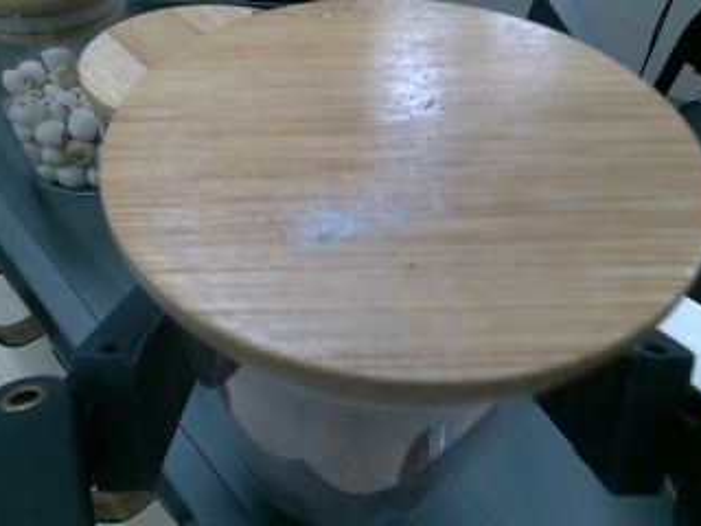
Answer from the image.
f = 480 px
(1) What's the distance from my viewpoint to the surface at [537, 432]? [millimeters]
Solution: approx. 154 mm
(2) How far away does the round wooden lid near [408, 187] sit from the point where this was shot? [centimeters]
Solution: approx. 5.4 cm
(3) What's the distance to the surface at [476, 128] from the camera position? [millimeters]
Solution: approx. 60 mm
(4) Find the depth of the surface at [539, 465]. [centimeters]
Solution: approx. 15.0 cm
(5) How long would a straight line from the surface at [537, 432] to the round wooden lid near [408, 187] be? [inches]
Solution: approx. 5.1 in
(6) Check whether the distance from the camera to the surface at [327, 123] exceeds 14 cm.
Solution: no
